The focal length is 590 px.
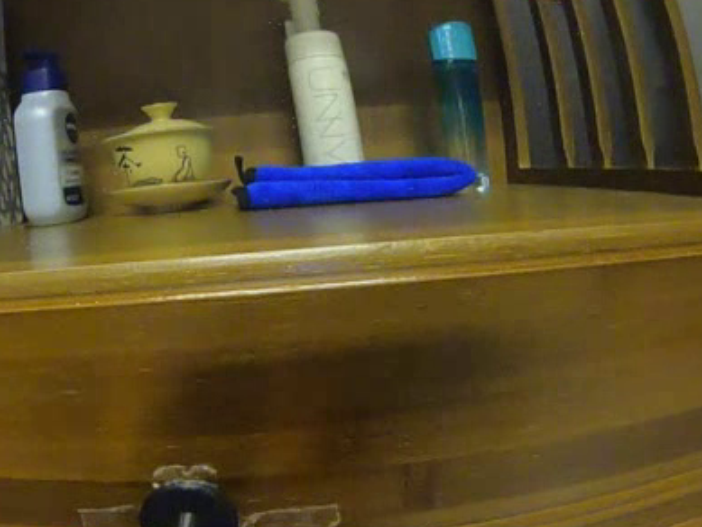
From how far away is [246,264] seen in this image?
152 mm

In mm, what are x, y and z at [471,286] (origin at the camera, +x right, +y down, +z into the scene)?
(33, 6, 156)

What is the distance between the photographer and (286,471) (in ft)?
0.495

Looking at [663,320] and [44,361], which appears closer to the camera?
[44,361]

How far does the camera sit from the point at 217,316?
0.146 meters

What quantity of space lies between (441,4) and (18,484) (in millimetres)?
525

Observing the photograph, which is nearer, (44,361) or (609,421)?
(44,361)

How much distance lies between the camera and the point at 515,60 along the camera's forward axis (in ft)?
1.558

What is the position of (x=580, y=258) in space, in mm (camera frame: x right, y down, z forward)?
(67, -2, 162)

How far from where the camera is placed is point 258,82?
18.65 inches

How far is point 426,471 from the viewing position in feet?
0.517

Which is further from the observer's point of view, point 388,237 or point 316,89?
point 316,89

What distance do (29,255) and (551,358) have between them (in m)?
0.175

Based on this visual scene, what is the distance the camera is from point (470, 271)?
156 mm

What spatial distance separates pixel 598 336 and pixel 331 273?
0.083 metres

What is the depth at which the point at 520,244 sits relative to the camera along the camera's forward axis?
0.162 m

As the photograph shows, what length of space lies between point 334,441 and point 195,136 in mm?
272
